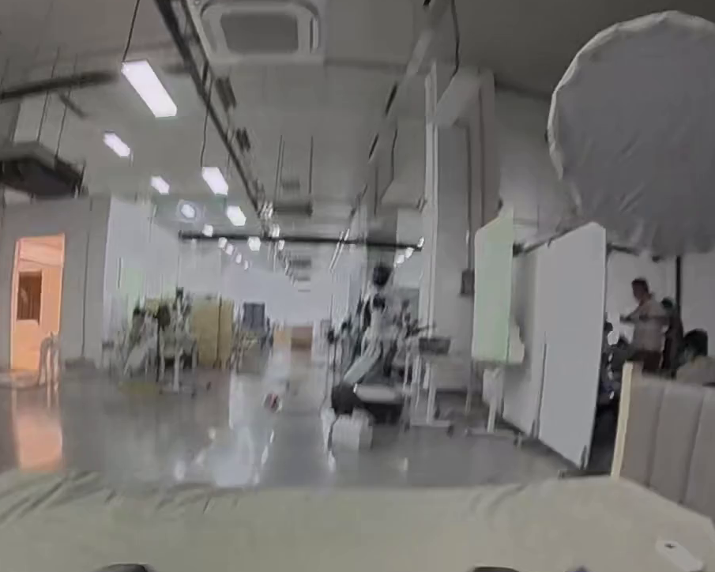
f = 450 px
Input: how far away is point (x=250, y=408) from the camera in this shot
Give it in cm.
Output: Approximately 457.6 centimeters
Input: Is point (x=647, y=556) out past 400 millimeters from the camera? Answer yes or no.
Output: Yes
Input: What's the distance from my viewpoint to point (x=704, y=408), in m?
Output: Approximately 0.976 meters
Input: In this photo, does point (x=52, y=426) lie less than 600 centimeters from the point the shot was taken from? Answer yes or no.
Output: Yes
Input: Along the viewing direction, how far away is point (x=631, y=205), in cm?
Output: Approximately 138.5 centimeters
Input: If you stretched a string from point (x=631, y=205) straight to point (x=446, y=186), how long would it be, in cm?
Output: Approximately 533.2 centimeters
